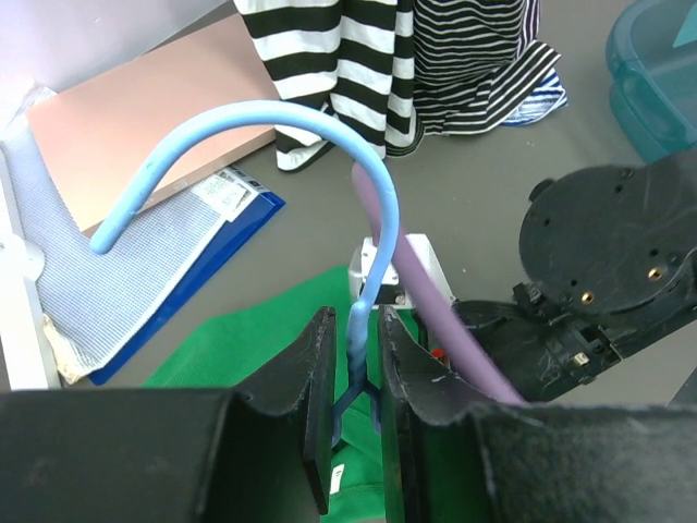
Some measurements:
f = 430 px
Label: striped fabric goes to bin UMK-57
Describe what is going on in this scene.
A dark gripper holds a curved light blue tube above a grey surface. Striped and green fabrics lie around it, along with a flat tan piece, a pale textured sheet and a teal bin. A purple tube and part of a black robot arm are also in view.

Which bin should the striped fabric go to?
UMK-57

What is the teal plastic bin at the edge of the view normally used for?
Holding or storing things

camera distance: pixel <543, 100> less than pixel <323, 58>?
no

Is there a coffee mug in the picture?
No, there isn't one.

